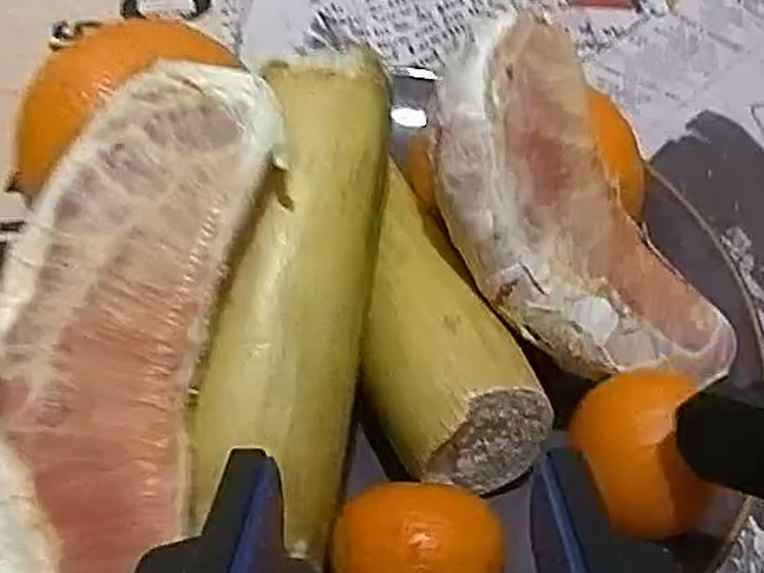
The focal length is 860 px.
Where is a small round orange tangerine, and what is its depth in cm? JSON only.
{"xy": [413, 550], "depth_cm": 14.7}
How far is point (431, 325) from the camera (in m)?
0.177
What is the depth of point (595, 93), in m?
0.222
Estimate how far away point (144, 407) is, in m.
0.142
